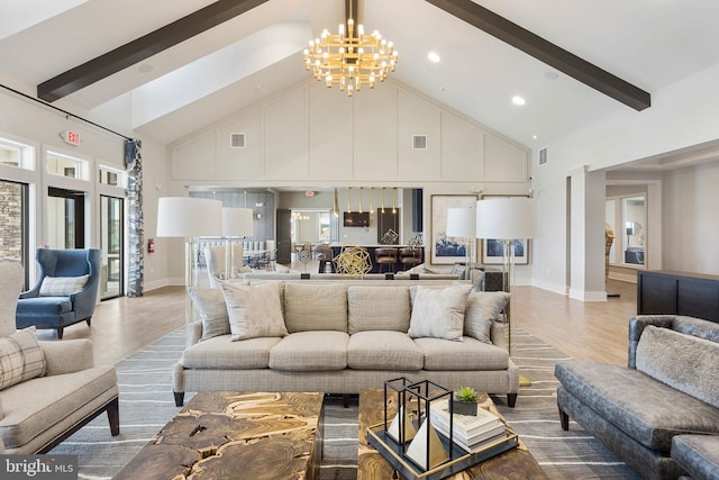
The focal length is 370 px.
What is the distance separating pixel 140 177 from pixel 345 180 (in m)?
4.38

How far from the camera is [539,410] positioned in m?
2.71

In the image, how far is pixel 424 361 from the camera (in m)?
2.69

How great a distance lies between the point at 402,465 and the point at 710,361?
5.65ft

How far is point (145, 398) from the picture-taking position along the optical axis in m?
2.89

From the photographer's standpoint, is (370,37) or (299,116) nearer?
(370,37)

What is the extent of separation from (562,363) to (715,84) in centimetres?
447

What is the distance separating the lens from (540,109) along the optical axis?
7.17m

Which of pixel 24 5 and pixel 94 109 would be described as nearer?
pixel 24 5

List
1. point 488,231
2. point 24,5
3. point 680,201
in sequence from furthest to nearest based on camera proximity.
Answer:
1. point 680,201
2. point 24,5
3. point 488,231

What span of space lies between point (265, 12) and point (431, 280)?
506cm

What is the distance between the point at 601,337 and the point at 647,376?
8.98ft

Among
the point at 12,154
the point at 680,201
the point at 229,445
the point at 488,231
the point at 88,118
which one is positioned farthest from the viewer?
the point at 680,201

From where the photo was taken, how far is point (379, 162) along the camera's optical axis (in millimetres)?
9016

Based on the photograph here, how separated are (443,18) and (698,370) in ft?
19.2

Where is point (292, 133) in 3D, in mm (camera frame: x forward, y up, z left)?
(8938, 2576, 1614)

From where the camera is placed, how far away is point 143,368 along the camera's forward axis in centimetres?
355

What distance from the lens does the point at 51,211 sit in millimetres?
5750

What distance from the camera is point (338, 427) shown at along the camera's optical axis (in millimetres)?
2457

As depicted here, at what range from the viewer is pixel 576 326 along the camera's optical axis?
203 inches

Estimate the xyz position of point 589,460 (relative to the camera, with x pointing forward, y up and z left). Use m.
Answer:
(2.13, -1.26, -1.32)

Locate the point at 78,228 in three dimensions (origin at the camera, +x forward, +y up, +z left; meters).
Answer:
(6.36, 0.19, 4.83)

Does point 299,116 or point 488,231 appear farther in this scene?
point 299,116
